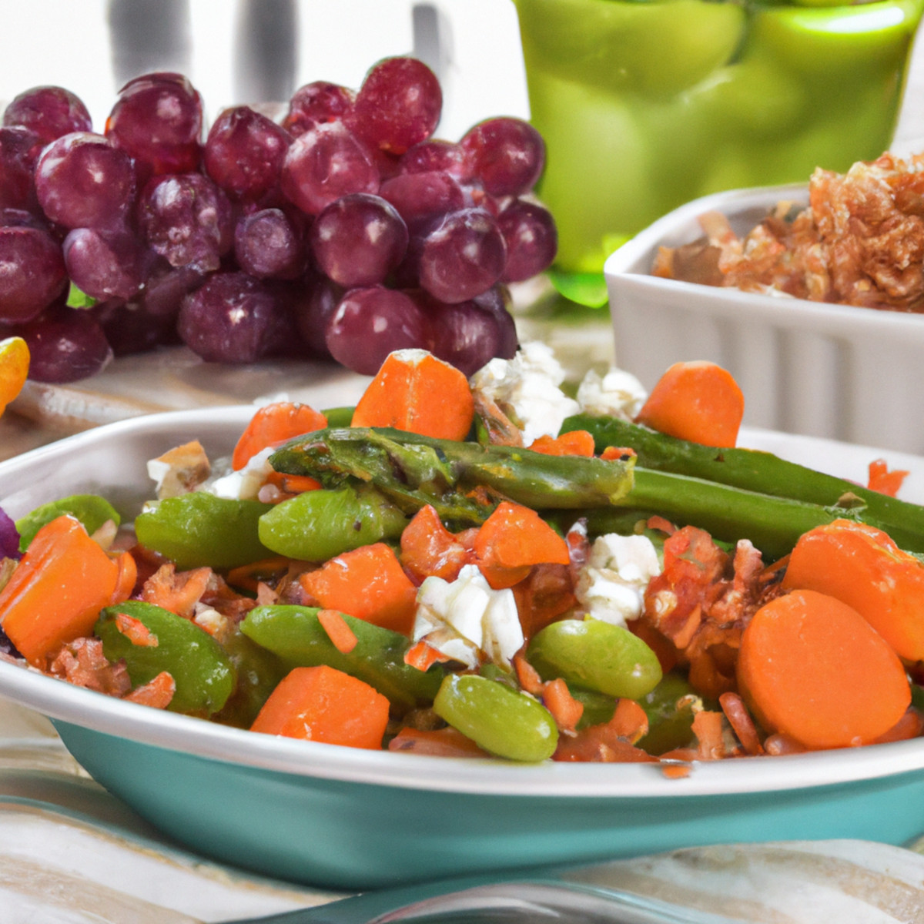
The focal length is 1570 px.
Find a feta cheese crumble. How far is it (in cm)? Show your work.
Position in the image: (468, 619)
Opposite edges: (416, 594), (522, 644)
Apparent span = √((522 - 416)² + (644 - 594)²) = 117 px
Physical span ≈ 1.7 cm
Distance = focal length × physical span / apparent span = 1570 × 1.7 / 117 = 22.8 cm
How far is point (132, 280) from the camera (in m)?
0.373
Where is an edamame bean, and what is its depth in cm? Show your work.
Position in the image: (171, 655)
Opposite edges: (102, 610), (230, 694)
Apparent span = √((230 - 102)² + (694 - 610)²) = 153 px
Physical span ≈ 2.3 cm
Distance = focal length × physical span / apparent span = 1570 × 2.3 / 153 = 23.6 cm
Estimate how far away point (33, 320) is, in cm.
38.1
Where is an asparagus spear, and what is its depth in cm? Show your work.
Position in the image: (453, 471)
Opposite edges: (272, 454), (630, 488)
Apparent span = √((630 - 272)² + (488 - 454)²) = 360 px
Physical span ≈ 5.7 cm
Distance = focal length × physical span / apparent span = 1570 × 5.7 / 360 = 24.9 cm
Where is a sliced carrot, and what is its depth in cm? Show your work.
Position in the image: (821, 671)
Opposite edges: (747, 627), (896, 721)
Apparent span = √((896 - 747)² + (721 - 627)²) = 176 px
Physical span ≈ 2.5 cm
Distance = focal length × physical span / apparent span = 1570 × 2.5 / 176 = 22.3 cm
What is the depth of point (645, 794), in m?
0.204
